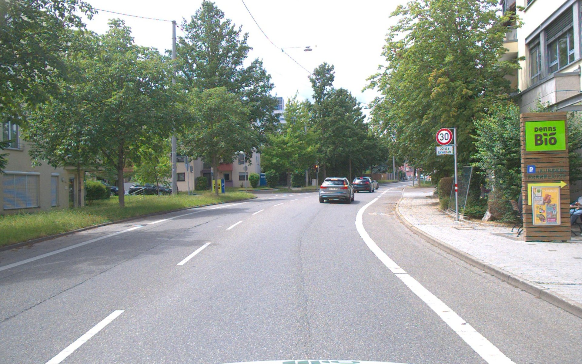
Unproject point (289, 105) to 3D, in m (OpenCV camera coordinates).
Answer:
(-0.83, -8.72, 60.88)

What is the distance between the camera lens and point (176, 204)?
27.3 m

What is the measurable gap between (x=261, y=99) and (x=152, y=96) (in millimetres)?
43129

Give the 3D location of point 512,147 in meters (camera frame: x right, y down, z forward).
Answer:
(6.66, -0.92, 15.02)

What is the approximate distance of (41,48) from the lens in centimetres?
1231

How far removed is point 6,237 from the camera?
12.9 meters

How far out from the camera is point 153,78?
22681mm

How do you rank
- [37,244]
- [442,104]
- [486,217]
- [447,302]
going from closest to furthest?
[447,302], [37,244], [486,217], [442,104]

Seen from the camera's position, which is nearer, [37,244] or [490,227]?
[37,244]

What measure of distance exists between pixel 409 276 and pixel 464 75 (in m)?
11.9

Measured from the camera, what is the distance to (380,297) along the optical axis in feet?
21.5

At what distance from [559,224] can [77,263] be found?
1074 centimetres

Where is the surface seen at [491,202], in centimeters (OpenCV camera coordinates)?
(654, 75, 1635)

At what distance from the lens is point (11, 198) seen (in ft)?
91.6

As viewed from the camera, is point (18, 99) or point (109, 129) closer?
point (18, 99)

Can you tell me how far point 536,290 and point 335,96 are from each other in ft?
217

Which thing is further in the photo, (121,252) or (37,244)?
(37,244)

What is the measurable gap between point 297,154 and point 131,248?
169ft

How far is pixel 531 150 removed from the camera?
11727 mm

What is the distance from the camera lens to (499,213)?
16.2 metres

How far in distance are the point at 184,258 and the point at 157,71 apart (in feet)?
48.2

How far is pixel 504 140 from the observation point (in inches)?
604

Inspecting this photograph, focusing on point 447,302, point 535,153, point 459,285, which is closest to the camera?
point 447,302
